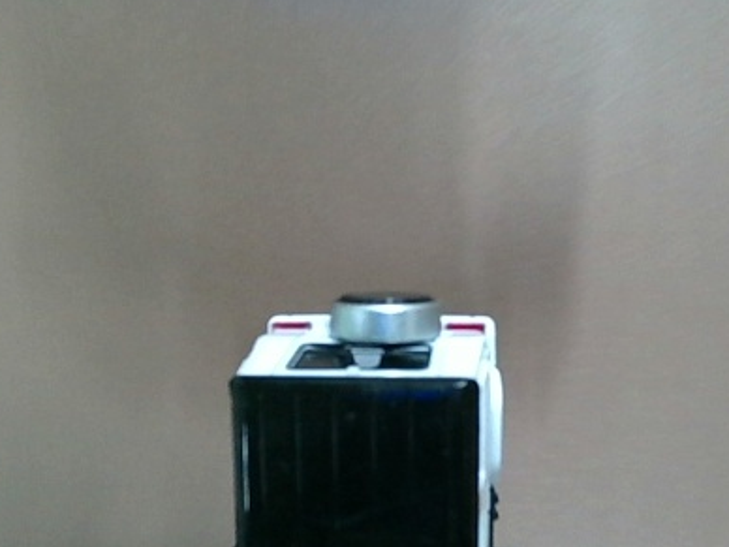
Determine whether the white jeep toy @ (363, 536) or the spot at (453, 256) is closer to the camera. Use a full sentence.
=> From the camera's viewpoint, the closer of the white jeep toy @ (363, 536) and the spot at (453, 256) is the white jeep toy @ (363, 536).
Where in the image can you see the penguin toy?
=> There isn't a penguin toy in this view.
Let me know the depth of the spot at (0, 267). No need to be exact. Use a full sentence.
=> The picture puts the spot at (0, 267) at a depth of 0.22 m.
